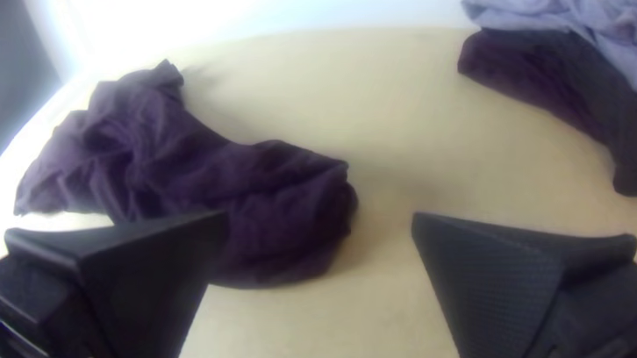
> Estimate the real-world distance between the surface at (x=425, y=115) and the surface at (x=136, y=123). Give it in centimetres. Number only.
33.5
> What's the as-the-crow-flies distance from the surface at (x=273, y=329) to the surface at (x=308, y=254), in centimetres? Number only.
6.1
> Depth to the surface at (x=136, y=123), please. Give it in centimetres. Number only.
31.3
